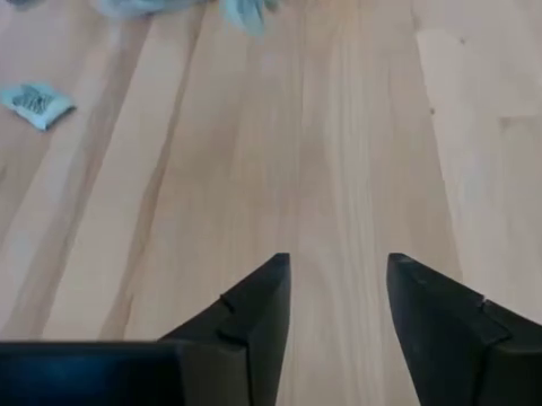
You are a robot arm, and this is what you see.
Input: How far from the tips of my gripper is the green-and-white Stevia packet at (33,99)? (Unit: inches) A rough figure will do. Just the number.
Output: 12
